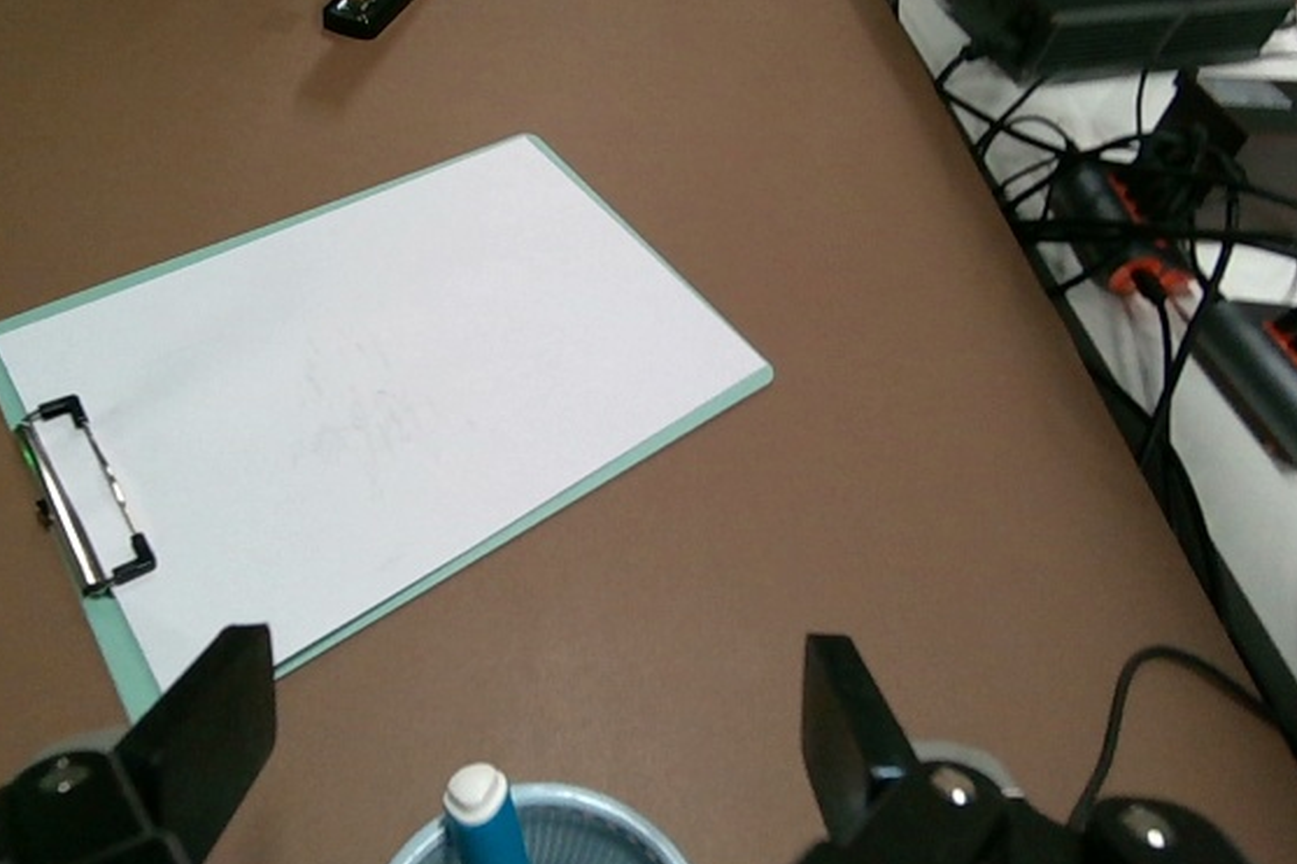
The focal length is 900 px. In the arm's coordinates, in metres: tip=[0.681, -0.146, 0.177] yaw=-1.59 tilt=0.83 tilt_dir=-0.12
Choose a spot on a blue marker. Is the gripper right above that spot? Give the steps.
Blue marker: pixel (478, 804)
Where the gripper would land: (527, 777)
Error right in the picture ≈ -0.012 m
Error up in the picture ≈ -0.010 m
Picture right, in the arm's axes = (cos(yaw), sin(yaw)) = (cos(-1.59), sin(-1.59)) = (-0.019, -1.000)
Picture up, in the arm's axes = (-sin(yaw), cos(yaw)) = (1.000, -0.019)
Move = error right × picture right + error up × picture up = -0.012 × (-0.019, -1.000) + (-0.010) × (1.000, -0.019) = (-0.010, 0.012) m
Goal = tip + move = (0.681, -0.146) + (-0.010, 0.012) = (0.671, -0.134) m
Length of the move = √((-0.010)² + 0.012²) = 0.016 m
Lined up (within 0.02 m)? 0.016 < 0.02, so yes
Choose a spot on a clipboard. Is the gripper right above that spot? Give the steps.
Clipboard: pixel (287, 425)
Where the gripper would land: (527, 777)
Error right in the picture ≈ -0.108 m
Error up in the picture ≈ 0.166 m
Picture right, in the arm's axes = (cos(yaw), sin(yaw)) = (cos(-1.59), sin(-1.59)) = (-0.019, -1.000)
Picture up, in the arm's axes = (-sin(yaw), cos(yaw)) = (1.000, -0.019)
Move = error right × picture right + error up × picture up = -0.108 × (-0.019, -1.000) + 0.166 × (1.000, -0.019) = (0.168, 0.105) m
Goal = tip + move = (0.681, -0.146) + (0.168, 0.105) = (0.849, -0.041) m
Length of the move = √(0.168² + 0.105²) = 0.198 m
Lined up (within 0.02 m)? 0.198 ≥ 0.02, so no
